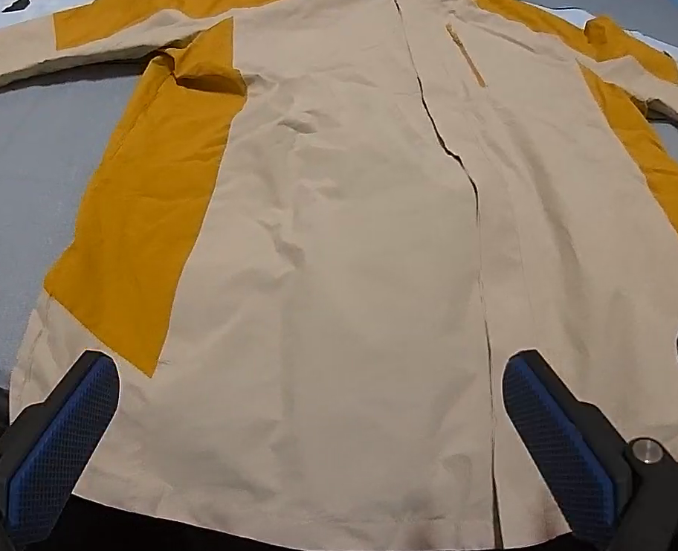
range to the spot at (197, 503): 224 mm.
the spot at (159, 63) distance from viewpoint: 418 mm.
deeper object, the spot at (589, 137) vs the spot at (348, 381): The spot at (589, 137).
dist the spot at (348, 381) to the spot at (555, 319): 151 mm.
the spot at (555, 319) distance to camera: 295 mm.
